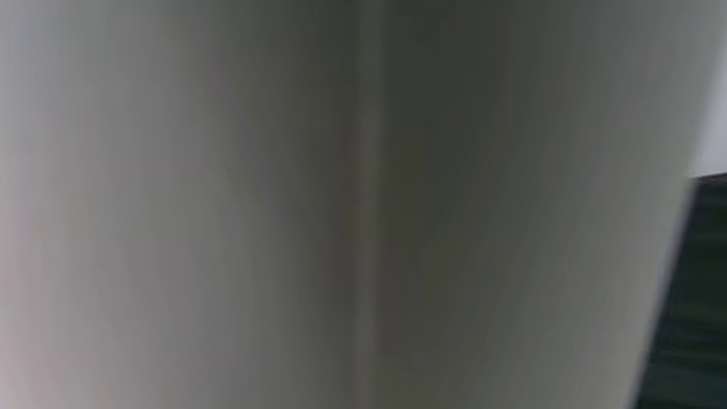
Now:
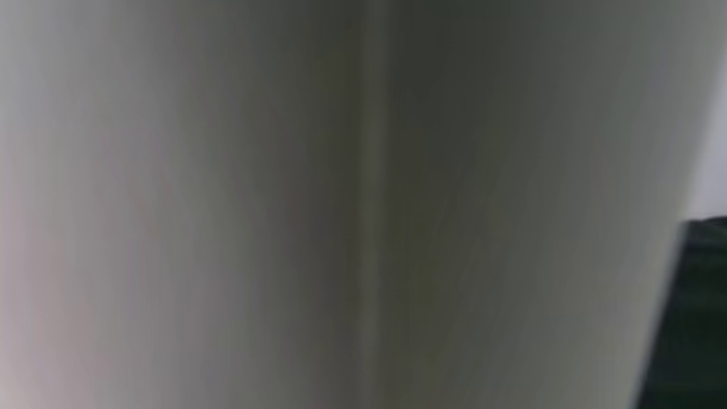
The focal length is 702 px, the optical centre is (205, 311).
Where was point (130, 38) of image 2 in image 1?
out of view
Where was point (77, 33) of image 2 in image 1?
out of view
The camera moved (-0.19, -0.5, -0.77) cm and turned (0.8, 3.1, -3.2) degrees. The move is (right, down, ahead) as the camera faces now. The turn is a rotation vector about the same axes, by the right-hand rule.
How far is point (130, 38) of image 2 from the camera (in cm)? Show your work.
Match in image 1: out of view, so can't triangulate
Estimated depth ≈ 3.8 cm
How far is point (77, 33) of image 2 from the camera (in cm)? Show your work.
Match in image 1: out of view, so can't triangulate
Estimated depth ≈ 3.8 cm
